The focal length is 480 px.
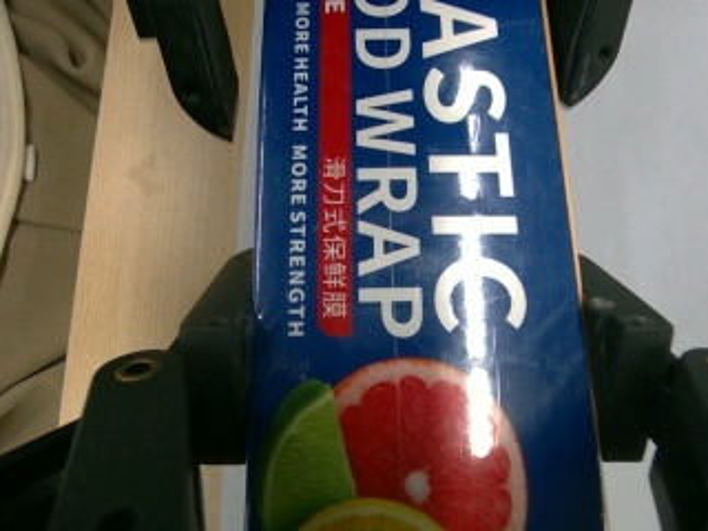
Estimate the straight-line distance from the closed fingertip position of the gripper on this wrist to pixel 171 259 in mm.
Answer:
133

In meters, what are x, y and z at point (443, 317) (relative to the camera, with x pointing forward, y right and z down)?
(0.065, 0.012, 0.007)

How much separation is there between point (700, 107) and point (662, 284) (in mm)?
80

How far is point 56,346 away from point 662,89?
282 millimetres

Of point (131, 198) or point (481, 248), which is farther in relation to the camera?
point (131, 198)

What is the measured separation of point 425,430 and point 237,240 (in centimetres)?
15.9

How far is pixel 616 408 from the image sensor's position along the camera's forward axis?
68 mm

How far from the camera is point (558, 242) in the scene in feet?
0.222

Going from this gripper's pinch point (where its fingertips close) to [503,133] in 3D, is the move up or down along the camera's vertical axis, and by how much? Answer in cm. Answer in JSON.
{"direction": "up", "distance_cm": 2.9}

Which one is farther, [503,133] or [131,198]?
[131,198]

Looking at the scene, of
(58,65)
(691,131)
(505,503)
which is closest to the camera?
(505,503)

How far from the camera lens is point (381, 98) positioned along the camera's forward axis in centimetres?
7.3

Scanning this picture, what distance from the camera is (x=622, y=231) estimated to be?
0.184m

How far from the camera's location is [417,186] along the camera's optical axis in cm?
7.0

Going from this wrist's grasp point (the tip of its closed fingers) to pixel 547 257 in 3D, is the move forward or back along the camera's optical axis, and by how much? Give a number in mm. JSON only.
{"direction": "back", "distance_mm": 45}

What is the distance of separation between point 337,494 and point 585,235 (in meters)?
0.160

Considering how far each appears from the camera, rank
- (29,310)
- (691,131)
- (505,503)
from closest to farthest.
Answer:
(505,503), (691,131), (29,310)

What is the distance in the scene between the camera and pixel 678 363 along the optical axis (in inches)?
2.47

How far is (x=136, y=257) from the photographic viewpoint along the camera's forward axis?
20.9 centimetres

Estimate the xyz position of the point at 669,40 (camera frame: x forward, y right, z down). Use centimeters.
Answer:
(20.2, 13.8, -9.8)

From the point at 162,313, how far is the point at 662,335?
0.608ft

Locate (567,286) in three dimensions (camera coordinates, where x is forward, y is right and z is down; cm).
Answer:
(6.6, 3.0, 0.3)

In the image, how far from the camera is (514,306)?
0.065 metres

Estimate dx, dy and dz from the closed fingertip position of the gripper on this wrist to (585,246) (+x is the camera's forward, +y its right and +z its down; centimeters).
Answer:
(7.1, 7.6, -1.6)

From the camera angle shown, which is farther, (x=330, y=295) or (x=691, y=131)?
(x=691, y=131)

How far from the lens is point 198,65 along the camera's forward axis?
0.296 feet
